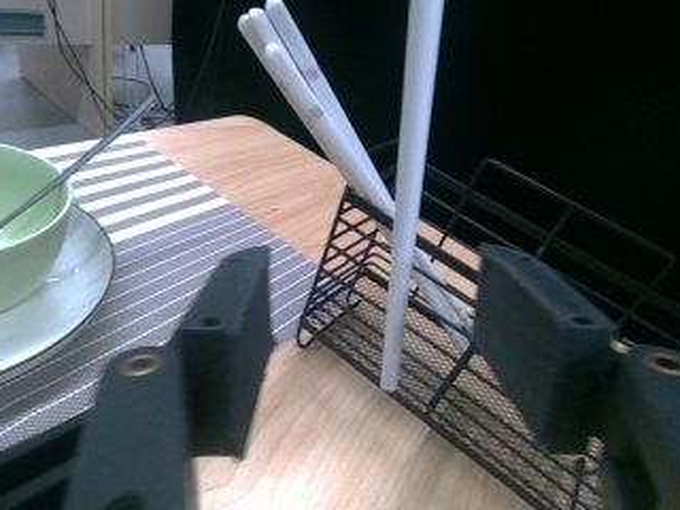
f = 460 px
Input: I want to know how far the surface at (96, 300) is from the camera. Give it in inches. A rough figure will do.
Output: 10 in
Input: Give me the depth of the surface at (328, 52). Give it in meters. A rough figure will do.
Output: 1.15 m
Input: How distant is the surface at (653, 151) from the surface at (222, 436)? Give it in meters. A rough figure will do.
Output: 0.76 m
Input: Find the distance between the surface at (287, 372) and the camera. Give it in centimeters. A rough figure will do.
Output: 30 cm
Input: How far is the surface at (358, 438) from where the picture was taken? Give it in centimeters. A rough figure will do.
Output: 28 cm
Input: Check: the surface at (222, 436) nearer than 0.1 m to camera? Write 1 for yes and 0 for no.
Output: 1
